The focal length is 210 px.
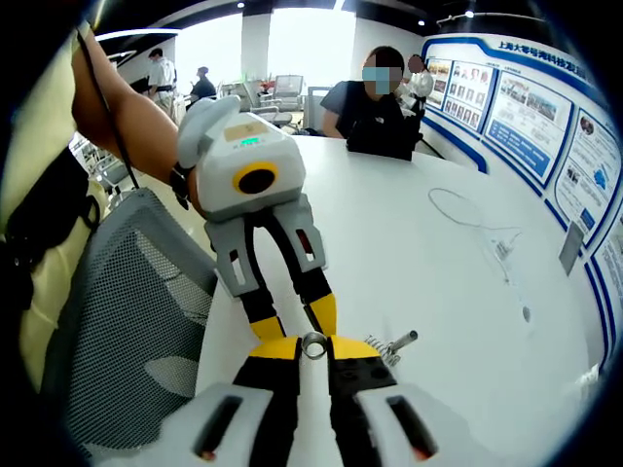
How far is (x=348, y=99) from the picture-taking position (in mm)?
790

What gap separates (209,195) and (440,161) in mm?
868

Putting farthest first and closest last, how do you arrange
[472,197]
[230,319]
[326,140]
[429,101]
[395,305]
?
[429,101], [326,140], [472,197], [395,305], [230,319]

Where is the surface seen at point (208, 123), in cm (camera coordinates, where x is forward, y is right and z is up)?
(9.9, -6.6, 7.2)

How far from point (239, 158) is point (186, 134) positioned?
0.043m

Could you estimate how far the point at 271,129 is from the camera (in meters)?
0.106

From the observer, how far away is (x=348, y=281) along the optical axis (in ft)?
0.935

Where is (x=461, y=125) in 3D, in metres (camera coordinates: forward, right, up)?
(2.153, 2.235, 1.757)

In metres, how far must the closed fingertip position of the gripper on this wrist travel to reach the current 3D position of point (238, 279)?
0.071

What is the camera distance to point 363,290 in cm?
27.6

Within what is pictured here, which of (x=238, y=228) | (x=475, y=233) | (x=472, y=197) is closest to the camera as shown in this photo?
(x=238, y=228)

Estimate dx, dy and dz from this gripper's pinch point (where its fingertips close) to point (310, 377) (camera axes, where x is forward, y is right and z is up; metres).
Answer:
(0.067, -0.010, -0.091)

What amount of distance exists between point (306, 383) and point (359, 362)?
0.154m

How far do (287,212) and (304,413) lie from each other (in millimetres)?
209

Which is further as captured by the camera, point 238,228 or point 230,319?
point 230,319

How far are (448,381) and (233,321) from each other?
298mm

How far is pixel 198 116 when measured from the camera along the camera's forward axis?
9.4 cm

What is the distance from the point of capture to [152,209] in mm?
180

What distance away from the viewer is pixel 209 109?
97mm

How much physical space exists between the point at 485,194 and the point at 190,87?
4.529 metres

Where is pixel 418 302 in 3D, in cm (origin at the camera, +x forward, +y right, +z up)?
(26.6, 15.2, -9.2)

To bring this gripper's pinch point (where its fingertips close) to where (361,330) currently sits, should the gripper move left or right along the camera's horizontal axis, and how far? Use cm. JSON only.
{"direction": "right", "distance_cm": 5.4}

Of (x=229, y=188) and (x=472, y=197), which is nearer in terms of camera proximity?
(x=229, y=188)

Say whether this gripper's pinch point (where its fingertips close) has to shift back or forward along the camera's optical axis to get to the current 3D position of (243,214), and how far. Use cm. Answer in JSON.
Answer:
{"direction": "forward", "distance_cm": 2.3}

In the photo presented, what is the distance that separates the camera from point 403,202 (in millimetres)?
435

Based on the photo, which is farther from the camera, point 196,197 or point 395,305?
point 395,305

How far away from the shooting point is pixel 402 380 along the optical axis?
0.189 metres
